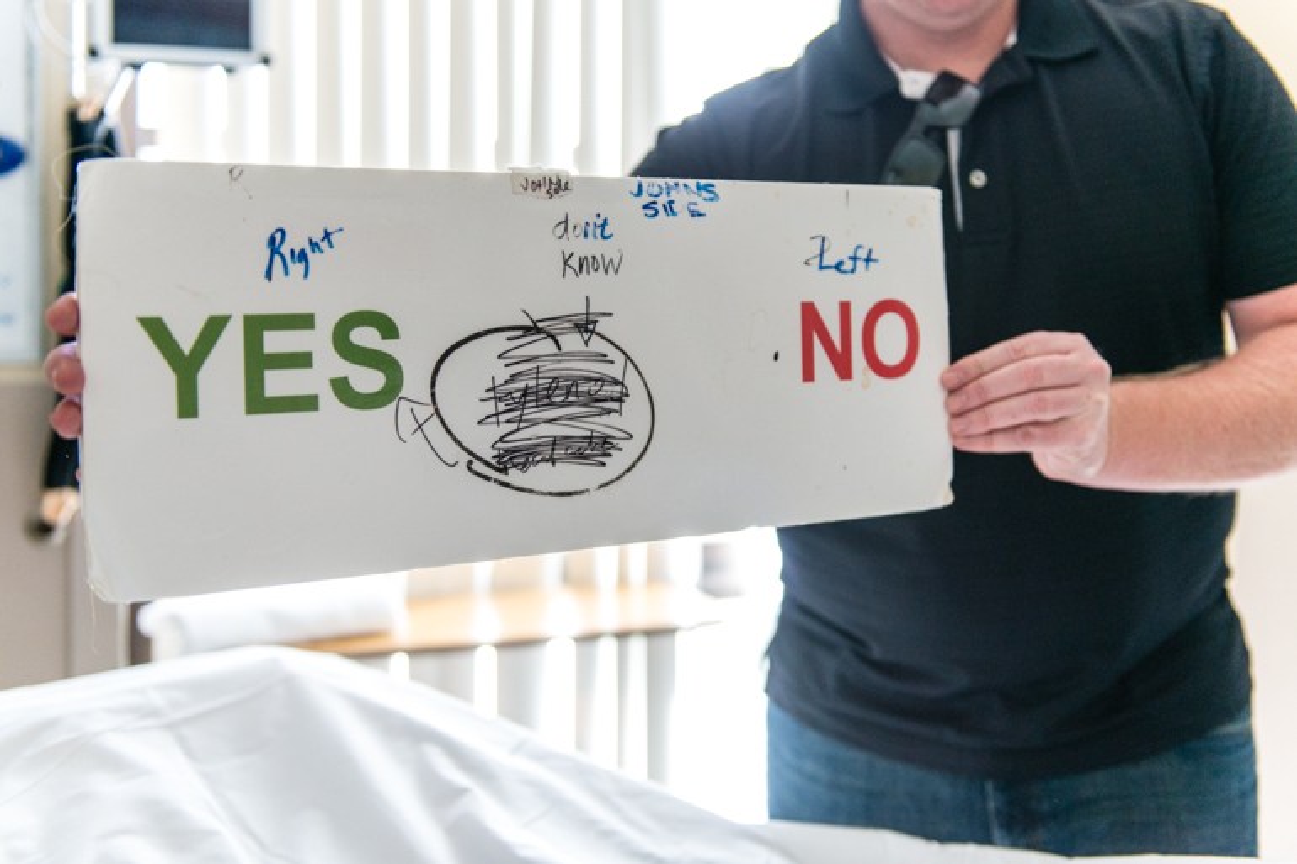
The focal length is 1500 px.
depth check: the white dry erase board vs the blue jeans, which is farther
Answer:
the blue jeans
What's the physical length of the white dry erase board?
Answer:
56.0 cm
